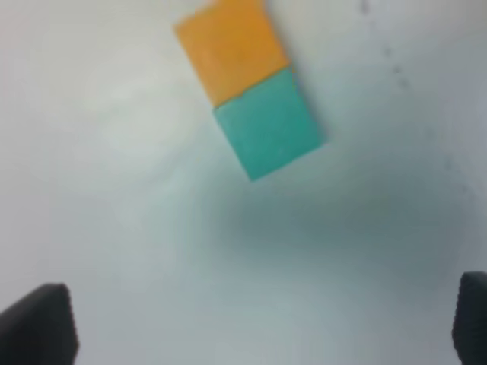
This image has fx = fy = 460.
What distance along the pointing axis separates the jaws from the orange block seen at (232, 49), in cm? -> 15.4
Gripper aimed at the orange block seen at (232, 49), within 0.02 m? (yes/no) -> No.
